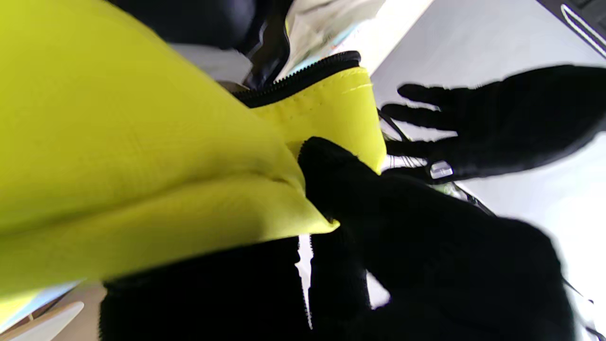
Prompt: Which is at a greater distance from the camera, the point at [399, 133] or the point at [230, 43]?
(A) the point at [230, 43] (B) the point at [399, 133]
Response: (B) the point at [399, 133]

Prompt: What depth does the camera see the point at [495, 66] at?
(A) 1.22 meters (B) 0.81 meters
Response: (B) 0.81 meters

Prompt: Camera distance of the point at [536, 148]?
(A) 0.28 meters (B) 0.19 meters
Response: (B) 0.19 meters

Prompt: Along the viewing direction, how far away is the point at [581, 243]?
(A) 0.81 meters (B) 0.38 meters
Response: (A) 0.81 meters

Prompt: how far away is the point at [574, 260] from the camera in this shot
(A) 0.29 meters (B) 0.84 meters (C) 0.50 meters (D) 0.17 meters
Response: (B) 0.84 meters

